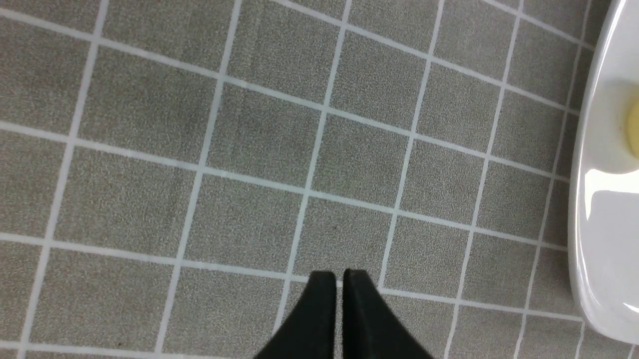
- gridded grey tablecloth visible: true
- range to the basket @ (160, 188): not in the image
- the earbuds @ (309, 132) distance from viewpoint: not in frame
